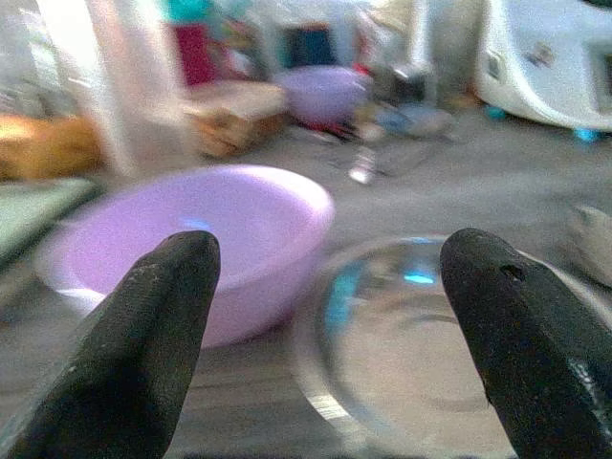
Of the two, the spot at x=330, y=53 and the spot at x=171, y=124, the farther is the spot at x=330, y=53.
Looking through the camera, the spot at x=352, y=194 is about three hundred forty-one millimetres away.
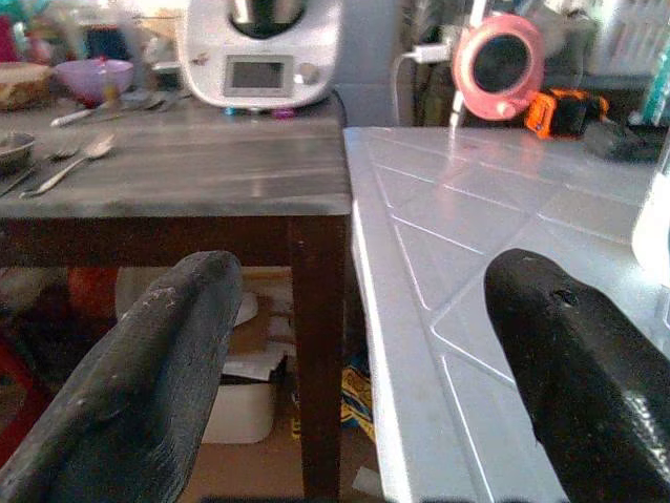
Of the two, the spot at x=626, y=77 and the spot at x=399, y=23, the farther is the spot at x=399, y=23.
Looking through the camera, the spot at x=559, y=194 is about four hundred thirty-two millimetres away.
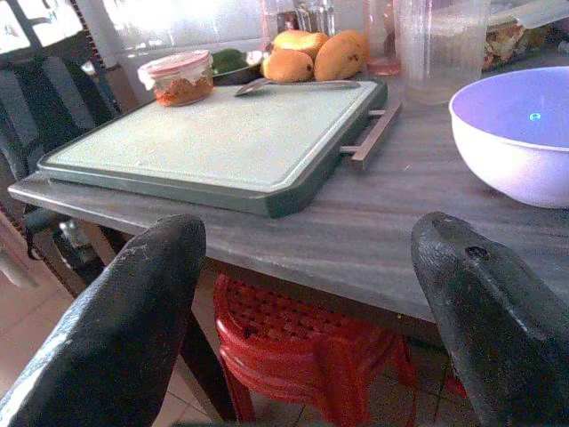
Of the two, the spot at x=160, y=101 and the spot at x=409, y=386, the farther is the spot at x=409, y=386.
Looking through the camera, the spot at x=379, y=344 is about four hundred eighty-eight millimetres away.
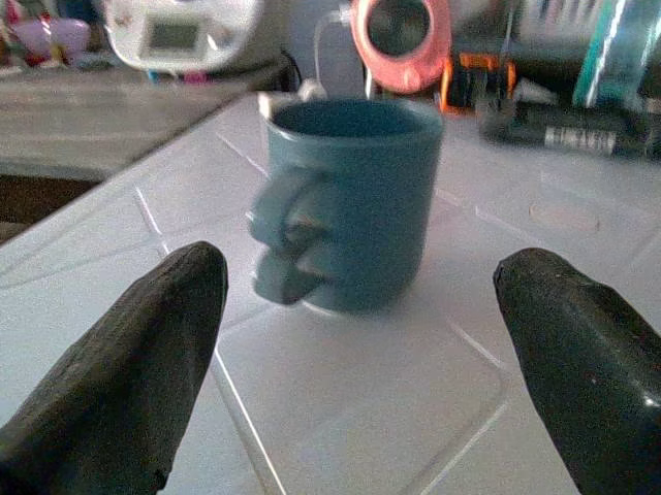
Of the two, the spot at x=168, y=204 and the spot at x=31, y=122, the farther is the spot at x=31, y=122.
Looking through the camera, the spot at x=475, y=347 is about one hundred eighty-two millimetres away.
